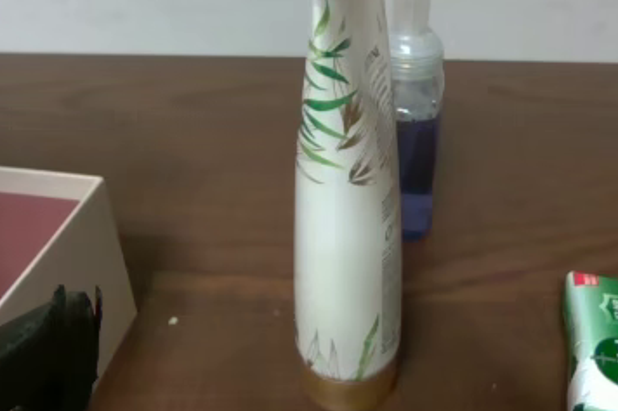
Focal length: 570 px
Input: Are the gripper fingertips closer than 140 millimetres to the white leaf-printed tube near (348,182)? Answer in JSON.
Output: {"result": true}
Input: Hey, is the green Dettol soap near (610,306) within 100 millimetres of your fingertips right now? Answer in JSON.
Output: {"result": false}
